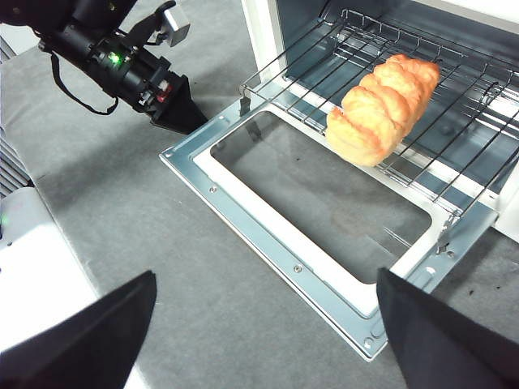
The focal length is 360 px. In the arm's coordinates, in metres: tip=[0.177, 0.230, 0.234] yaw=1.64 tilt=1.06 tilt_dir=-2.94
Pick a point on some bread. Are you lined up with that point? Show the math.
Bread: pixel (382, 109)
Spot straight below the gripper: below the picture
Offset right in the picture ~ 0.071 m
Offset up in the picture ~ 0.171 m
Picture right, in the arm's axes = (cos(yaw), sin(yaw)) = (cos(1.64), sin(1.64)) = (-0.069, 0.998)
Picture up, in the arm's axes = (-sin(yaw), cos(yaw)) = (-0.998, -0.069)
Move = offset right * picture right + offset up * picture up = 0.071 * (-0.069, 0.998) + 0.171 * (-0.998, -0.069) = (-0.176, 0.059) m
Goal = tip + move = (0.177, 0.230) + (-0.176, 0.059) = (0.001, 0.289) m
Distance to move = sqrt((-0.176)**2 + 0.059**2) = 0.186 m
Lined up (within 0.02 m)? 0.186 >= 0.02, so no
